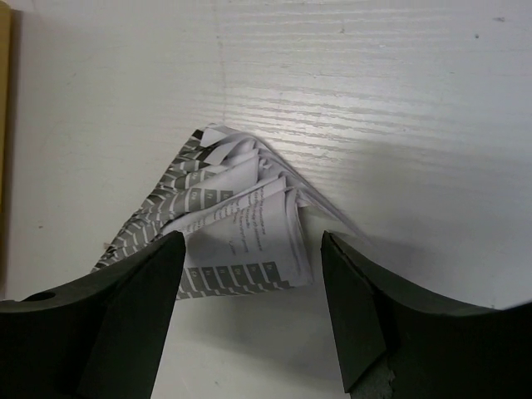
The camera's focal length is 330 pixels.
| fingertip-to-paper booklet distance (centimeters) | 2.6 |
